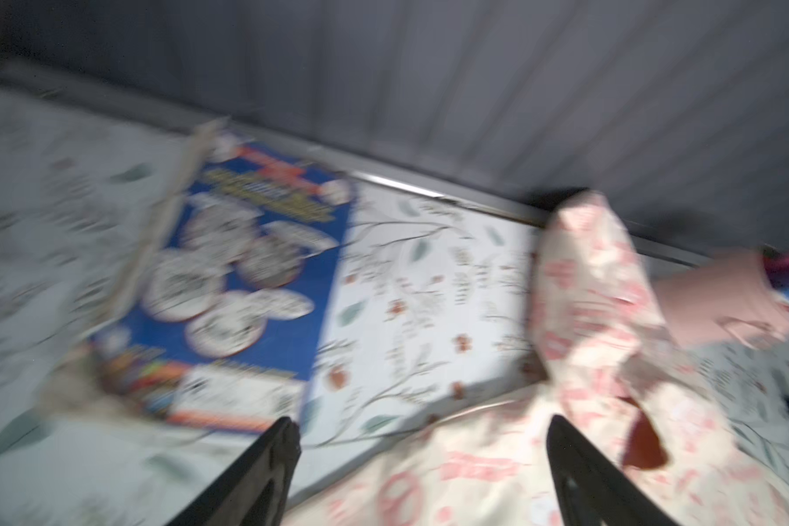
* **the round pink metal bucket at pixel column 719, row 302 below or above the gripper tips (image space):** above
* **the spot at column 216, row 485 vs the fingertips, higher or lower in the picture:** lower
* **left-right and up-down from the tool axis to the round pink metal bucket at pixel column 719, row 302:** 34.4 cm to the right; 10.3 cm down
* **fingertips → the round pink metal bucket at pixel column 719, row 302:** 42.1 cm
